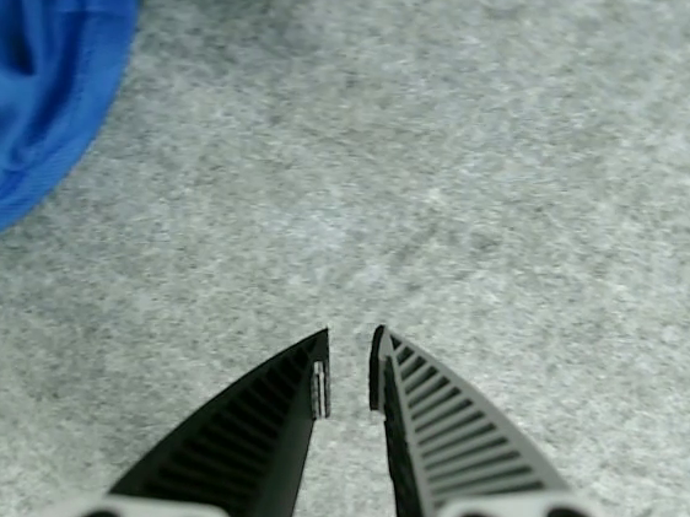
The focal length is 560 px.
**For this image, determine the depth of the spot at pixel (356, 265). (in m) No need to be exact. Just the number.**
0.18

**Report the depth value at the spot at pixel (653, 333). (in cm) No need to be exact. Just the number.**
19

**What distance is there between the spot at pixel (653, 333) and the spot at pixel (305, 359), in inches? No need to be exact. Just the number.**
5

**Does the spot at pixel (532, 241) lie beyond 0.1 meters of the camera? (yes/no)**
Yes

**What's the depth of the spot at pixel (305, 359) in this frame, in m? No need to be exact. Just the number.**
0.12

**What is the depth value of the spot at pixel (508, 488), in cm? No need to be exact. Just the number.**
8

